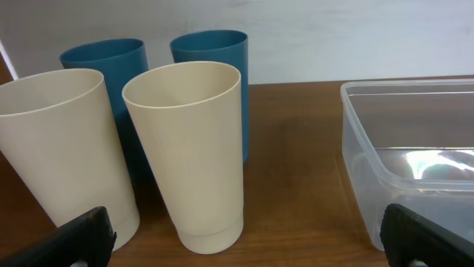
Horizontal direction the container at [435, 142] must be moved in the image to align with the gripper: left.
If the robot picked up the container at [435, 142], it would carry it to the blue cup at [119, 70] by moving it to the left in the frame.
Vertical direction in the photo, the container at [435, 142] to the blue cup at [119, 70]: up.
